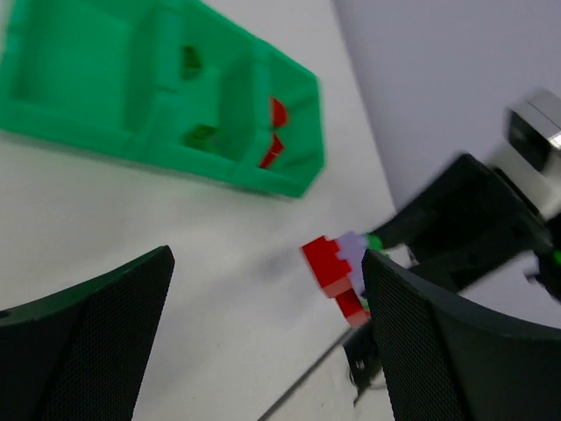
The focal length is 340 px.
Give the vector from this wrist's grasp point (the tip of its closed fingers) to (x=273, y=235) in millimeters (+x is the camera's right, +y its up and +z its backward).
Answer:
(-3, -15, -351)

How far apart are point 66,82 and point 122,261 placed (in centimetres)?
18.3

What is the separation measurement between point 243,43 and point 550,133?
1.121 feet

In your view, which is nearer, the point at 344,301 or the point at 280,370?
the point at 344,301

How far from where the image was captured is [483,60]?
63.3cm

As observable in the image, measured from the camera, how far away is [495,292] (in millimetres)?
753

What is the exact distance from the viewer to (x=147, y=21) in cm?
34.3

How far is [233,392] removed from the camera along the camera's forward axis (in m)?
0.404

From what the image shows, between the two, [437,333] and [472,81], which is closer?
[437,333]

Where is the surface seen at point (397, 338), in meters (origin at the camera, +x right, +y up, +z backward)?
(0.037, -0.039, -0.106)

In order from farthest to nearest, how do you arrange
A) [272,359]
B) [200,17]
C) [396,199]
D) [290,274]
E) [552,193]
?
[396,199], [290,274], [272,359], [200,17], [552,193]

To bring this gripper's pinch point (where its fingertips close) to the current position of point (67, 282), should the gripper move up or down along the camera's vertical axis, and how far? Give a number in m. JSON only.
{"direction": "down", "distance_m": 0.045}

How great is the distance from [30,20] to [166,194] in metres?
0.203

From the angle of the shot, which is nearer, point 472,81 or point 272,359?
point 272,359

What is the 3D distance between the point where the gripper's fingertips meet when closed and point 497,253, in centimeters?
18.0

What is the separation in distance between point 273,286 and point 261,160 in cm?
17.5

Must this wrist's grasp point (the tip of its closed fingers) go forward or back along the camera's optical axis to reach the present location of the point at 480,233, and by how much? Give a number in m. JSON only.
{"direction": "forward", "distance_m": 0.096}

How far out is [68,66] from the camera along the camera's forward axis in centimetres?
33.4

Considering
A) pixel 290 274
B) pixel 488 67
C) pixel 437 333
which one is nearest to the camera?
pixel 437 333

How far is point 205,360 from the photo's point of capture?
0.386 metres

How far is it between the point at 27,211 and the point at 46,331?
10.93 inches

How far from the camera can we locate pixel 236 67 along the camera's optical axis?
1.397ft

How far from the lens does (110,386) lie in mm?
98

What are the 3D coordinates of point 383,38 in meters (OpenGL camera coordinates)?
(0.222, 0.371, -0.724)

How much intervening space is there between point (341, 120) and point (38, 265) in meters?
0.584

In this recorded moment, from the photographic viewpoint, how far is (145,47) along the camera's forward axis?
0.335 meters

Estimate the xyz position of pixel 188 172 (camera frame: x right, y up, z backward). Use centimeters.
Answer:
(-10.3, 4.6, -38.8)
